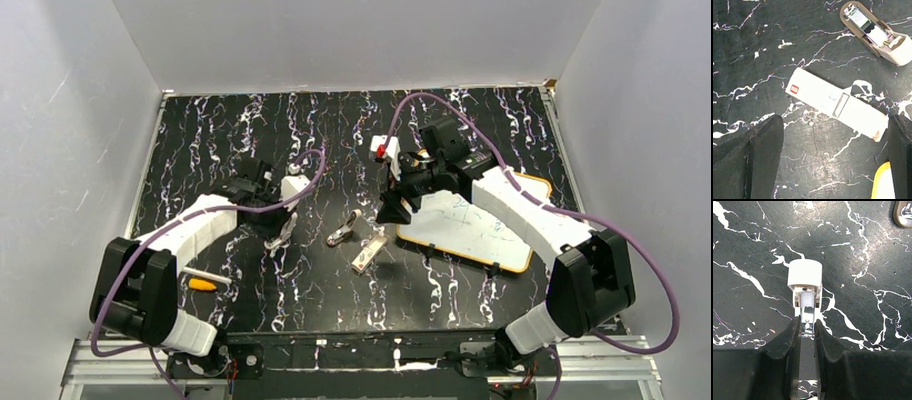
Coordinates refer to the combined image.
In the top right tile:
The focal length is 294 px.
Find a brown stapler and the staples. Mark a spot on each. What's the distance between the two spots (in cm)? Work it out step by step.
Brown stapler: pixel (879, 42), depth ≈ 28.4 cm
Staples: pixel (836, 103), depth ≈ 28.9 cm
Gap across the image ≈ 7.2 cm
Depth gap = 28.9 − 28.4 = 0.5 cm
Total distance = √(gap across the image² + depth gap²) = √(7.2² + 0.5²) = 7.2 cm
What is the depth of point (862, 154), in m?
0.30
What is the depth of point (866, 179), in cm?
29.9
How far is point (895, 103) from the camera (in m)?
0.30
